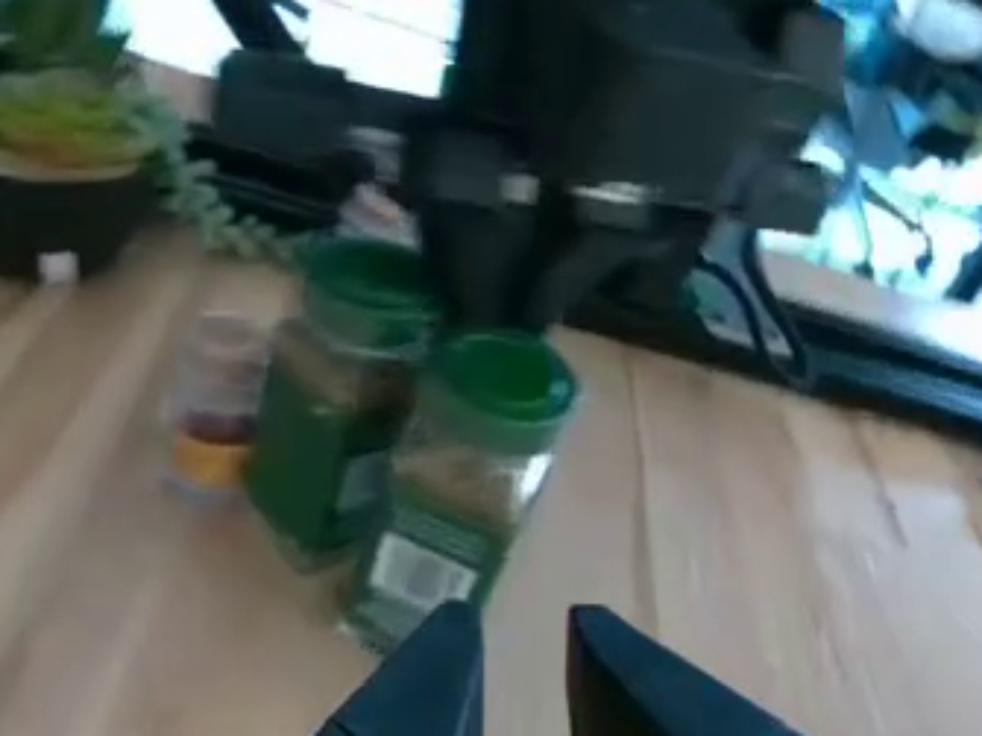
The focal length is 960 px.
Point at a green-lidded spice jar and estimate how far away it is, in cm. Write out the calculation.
Position in the image: (496, 397)
Edge pixels: (394, 468), (526, 518)
Span in pixels = sqrt((526 - 394)**2 + (518 - 468)**2) = 141 px
Actual span ~ 3.9 cm
Distance = focal length * actual span / span in pixels = 960 * 3.9 / 141 = 26.6 cm
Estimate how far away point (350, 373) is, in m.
0.280
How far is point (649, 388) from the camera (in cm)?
47.9
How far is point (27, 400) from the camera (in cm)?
35.7
